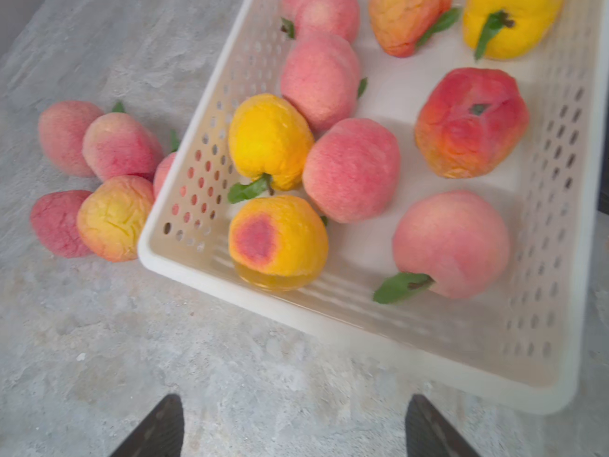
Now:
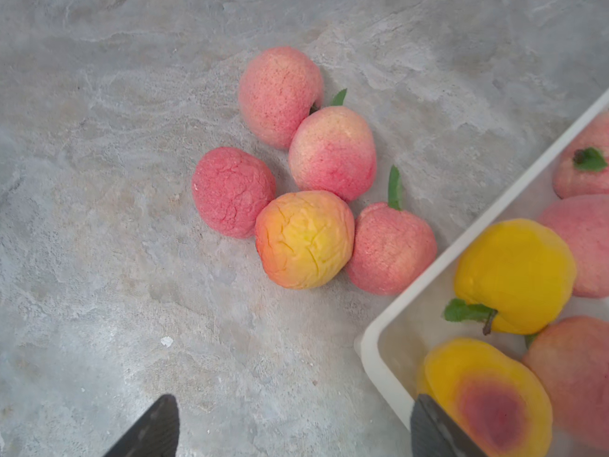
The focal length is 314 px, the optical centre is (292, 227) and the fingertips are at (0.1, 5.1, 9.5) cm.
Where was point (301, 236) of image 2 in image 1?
[97, 215]
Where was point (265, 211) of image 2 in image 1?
[77, 217]
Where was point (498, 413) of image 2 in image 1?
[258, 235]
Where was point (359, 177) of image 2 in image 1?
[134, 152]
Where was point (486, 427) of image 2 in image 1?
[255, 250]
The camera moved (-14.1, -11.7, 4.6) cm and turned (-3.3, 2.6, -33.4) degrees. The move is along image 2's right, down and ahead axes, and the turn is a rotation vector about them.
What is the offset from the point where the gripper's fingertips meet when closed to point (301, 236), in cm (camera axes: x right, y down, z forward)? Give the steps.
Match in image 1: (97, 215)
Lens distortion: small
Without the rotation = (97, 215) rotated by (3.3, -2.6, 33.4) degrees = (121, 83)
Parallax in x = 121 - 301 = -180 px
Pixels from centre = 121 - 292 = -171 px
Depth = (focal length × move right - pixels from centre × move ahead) / parallax = (314 × (-14.1) - (-171) × 4.6) / (-180) = (-4427.4 - (-786.6)) / (-180) = -3640.8 / (-180) = 20.2 cm
Right of the camera = (x - centre x) × depth / focal length = (301 - 292) × 20.2 / 314 = 0.6 cm
Down from the camera = (y - centre y) × depth / focal length = (236 - 227) × 20.2 / 314 = 0.6 cm
Offset = (right, down, depth) - fingertips = (0.6, 0.6, 20.2) - (0.1, 5.1, 9.5) = (0.5, -4.5, 10.7) cm
Between the fingers? no
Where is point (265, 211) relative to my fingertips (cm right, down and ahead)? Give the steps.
Match in image 1: (77, 217)
Lens distortion: small
Without the rotation = (77, 217) rotated by (3.3, -2.6, 33.4) degrees = (101, 73)
Parallax in x = 101 - 265 = -164 px
Pixels from centre = 101 - 292 = -191 px
Depth = (focal length × move right - pixels from centre × move ahead) / parallax = (314 × (-14.1) - (-191) × 4.6) / (-164) = (-4427.4 - (-878.6)) / (-164) = -3548.8 / (-164) = 21.6 cm
Right of the camera = (x - centre x) × depth / focal length = (265 - 292) × 21.6 / 314 = -1.9 cm
Down from the camera = (y - centre y) × depth / focal length = (211 - 227) × 21.6 / 314 = -1.1 cm
Offset = (right, down, depth) - fingertips = (-1.9, -1.1, 21.6) - (0.1, 5.1, 9.5) = (-2.0, -6.2, 12.1) cm
Between the fingers? no
